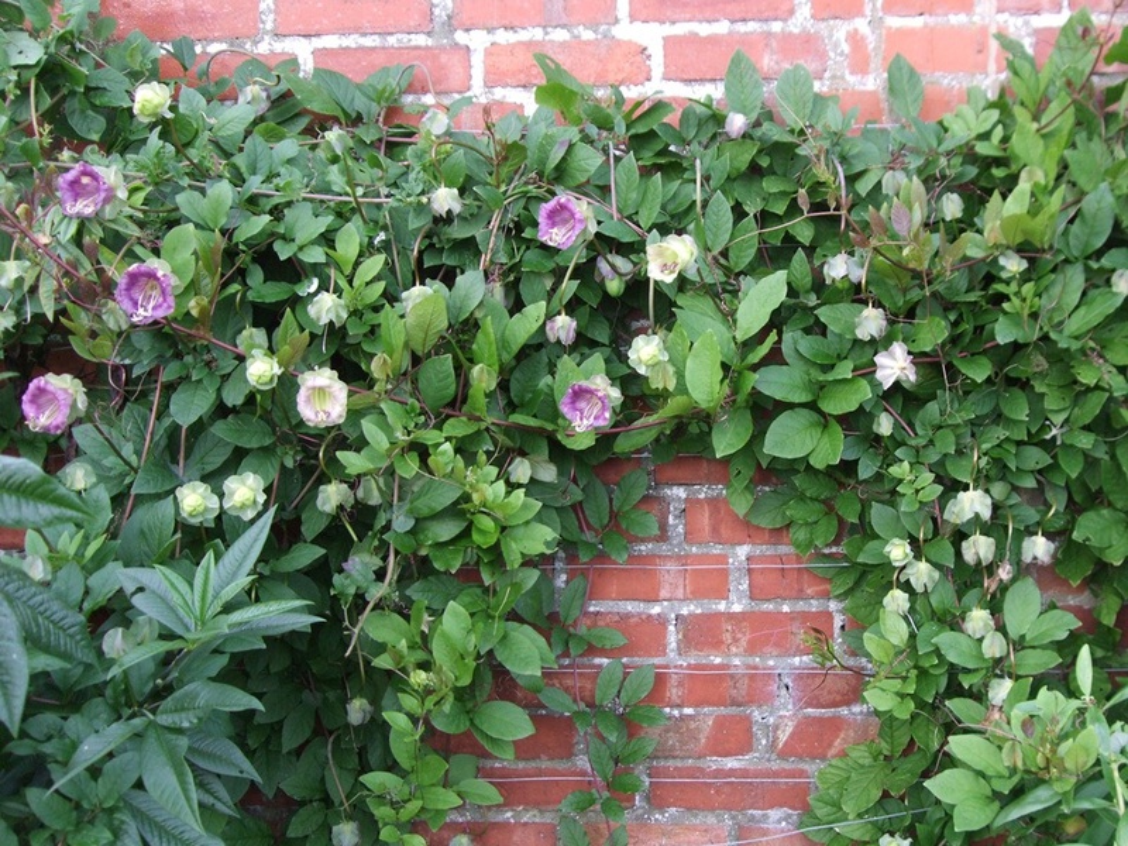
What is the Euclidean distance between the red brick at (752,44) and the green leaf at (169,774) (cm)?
approximately 119.3 centimeters
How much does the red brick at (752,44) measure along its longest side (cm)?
approximately 21.8 centimeters
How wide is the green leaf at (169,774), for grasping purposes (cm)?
approximately 5.0 centimeters
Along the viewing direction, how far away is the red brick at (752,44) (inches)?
approximately 73.8 inches
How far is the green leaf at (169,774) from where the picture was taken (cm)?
approximately 146.2 centimeters
